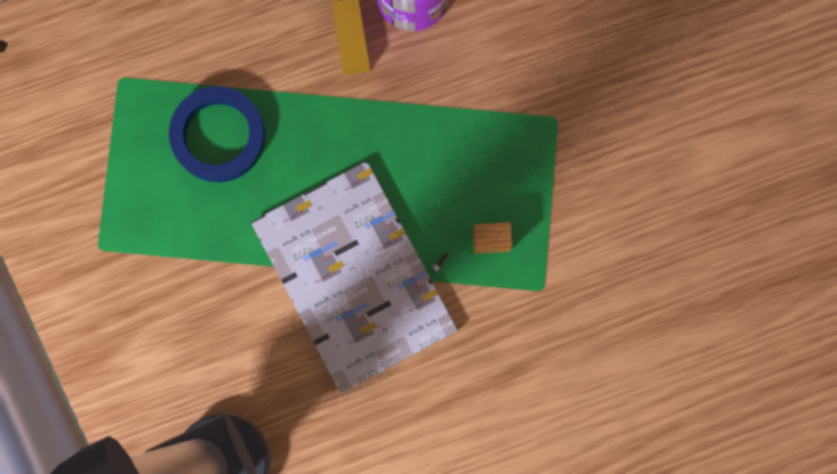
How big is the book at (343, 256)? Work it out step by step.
Actual size ≈ 22.0 cm
Endpoints: (308, 191), (399, 361)
Apparent size = √((399 - 308)² + (361 - 191)²) = 193 px
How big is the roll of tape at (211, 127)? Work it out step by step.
Actual size ≈ 11.1 cm
Endpoints: (183, 99), (251, 167)
Apparent size = √((251 - 183)² + (167 - 99)²) = 96 px
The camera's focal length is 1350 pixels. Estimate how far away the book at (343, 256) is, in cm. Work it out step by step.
Depth = focal length × actual size / apparent size = 1350 × 22.0 / 193 = 153.9 cm
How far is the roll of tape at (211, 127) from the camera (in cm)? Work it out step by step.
Depth = focal length × actual size / apparent size = 1350 × 11.1 / 96 = 156.1 cm
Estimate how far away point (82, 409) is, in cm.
153.6
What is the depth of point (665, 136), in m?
1.575
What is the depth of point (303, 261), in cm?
153.9
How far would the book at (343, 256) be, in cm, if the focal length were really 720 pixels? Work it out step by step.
Depth = focal length × actual size / apparent size = 720 × 22.0 / 193 = 82.1 cm
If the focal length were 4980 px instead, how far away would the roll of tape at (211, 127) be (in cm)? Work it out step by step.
Depth = focal length × actual size / apparent size = 4980 × 11.1 / 96 = 575.8 cm
